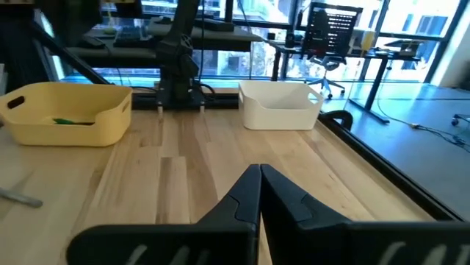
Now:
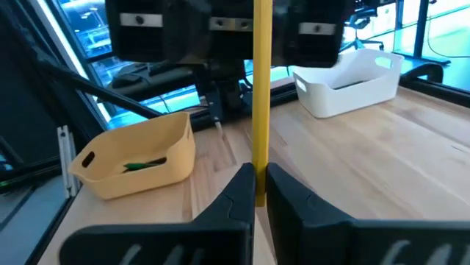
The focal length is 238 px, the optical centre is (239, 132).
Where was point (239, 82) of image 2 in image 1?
[194, 78]
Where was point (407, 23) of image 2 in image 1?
[368, 79]
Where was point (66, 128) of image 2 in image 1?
[2, 66]
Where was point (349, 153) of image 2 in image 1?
[255, 161]
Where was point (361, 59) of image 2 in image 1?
[300, 91]
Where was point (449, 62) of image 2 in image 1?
[388, 121]
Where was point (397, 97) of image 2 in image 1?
[314, 130]
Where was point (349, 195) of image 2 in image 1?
hidden
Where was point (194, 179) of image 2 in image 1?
[118, 148]
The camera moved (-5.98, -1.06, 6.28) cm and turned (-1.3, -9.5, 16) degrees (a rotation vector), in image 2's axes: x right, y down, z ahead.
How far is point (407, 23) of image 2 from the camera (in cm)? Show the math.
In image 1: (368, 79)
Lens distortion: small
Without the rotation = (368, 79) rotated by (1.3, 9.5, -16) degrees = (401, 24)
Disparity in x = 401 - 407 = -6 px, too small to triangulate
Depth ≈ 318.8 cm
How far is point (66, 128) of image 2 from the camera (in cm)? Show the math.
In image 1: (2, 66)
Lens distortion: small
Without the rotation = (2, 66) rotated by (1.3, 9.5, -16) degrees = (61, 124)
Disparity in x = 61 - 66 = -5 px, too small to triangulate
Depth ≈ 49.7 cm
